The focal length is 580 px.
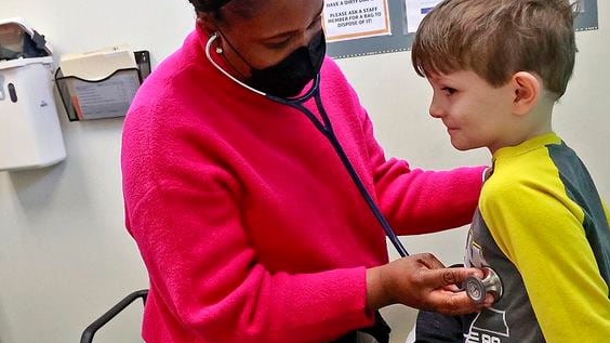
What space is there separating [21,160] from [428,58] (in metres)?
1.64

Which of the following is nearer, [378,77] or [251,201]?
[251,201]

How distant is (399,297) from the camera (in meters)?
0.88

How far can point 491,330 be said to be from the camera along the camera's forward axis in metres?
0.86

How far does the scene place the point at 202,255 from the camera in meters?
0.88

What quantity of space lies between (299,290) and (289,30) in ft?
1.31

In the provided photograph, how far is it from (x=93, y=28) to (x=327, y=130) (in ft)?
4.29

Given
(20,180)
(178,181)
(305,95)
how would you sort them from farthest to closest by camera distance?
1. (20,180)
2. (305,95)
3. (178,181)

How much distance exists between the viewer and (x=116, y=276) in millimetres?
2191

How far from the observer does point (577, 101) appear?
5.28 ft

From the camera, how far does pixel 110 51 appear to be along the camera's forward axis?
1958 millimetres

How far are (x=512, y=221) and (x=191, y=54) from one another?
57 centimetres

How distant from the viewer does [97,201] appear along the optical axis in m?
2.15

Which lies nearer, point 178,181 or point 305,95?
point 178,181

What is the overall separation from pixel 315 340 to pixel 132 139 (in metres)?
0.43

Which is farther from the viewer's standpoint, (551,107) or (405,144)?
(405,144)

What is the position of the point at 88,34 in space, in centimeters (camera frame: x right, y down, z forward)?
(-76, -48, 204)

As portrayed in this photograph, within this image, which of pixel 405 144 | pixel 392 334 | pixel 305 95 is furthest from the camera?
pixel 405 144

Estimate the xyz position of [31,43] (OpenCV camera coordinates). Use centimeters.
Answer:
(-95, -44, 203)

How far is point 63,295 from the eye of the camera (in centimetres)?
228

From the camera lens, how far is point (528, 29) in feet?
2.77

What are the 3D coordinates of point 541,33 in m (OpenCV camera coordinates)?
(0.34, -0.20, 0.85)

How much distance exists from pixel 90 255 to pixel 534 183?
1847mm
